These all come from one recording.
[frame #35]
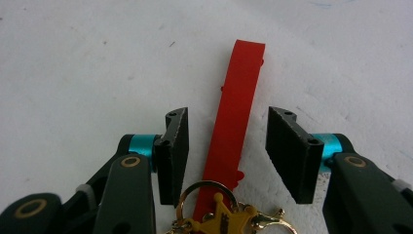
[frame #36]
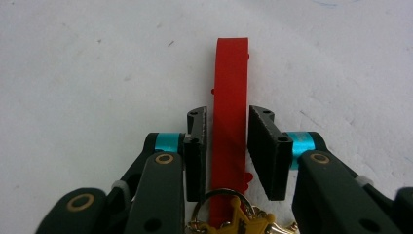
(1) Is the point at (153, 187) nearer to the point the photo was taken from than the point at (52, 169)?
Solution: yes
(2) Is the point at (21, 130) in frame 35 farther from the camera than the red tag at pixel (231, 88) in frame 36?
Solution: yes
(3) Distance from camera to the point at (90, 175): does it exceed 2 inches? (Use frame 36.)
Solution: yes
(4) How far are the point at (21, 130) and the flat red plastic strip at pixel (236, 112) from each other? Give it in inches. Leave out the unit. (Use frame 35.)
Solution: 4.9
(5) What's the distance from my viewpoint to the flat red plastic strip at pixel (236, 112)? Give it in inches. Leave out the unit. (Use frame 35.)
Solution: 4.3
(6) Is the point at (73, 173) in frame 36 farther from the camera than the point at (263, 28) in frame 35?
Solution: no
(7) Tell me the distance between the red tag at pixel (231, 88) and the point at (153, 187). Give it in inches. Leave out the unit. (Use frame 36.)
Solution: 2.2
